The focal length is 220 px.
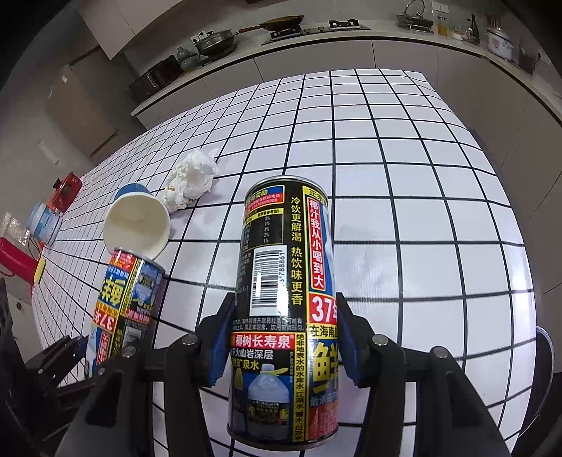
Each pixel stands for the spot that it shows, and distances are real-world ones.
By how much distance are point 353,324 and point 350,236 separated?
0.076m

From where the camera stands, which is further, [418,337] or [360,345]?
[418,337]

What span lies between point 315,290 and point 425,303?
7.8cm

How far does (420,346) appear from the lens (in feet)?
0.315

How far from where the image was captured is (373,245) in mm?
135

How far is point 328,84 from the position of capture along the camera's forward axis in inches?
10.50

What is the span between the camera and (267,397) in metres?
0.064

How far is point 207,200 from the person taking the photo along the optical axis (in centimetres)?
20.5

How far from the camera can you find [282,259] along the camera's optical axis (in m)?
0.089

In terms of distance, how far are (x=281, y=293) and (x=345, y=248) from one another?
7.4 centimetres

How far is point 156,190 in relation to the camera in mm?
254

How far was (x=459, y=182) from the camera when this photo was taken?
13.4 centimetres

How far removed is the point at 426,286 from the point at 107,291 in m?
0.219

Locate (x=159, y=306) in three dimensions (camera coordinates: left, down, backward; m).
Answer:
(0.109, 0.056, -0.162)

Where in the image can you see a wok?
(214,37)

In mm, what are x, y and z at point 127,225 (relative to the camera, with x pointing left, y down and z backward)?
(140, -15, -158)

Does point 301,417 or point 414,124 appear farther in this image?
point 414,124

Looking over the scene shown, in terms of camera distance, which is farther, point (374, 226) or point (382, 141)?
point (382, 141)
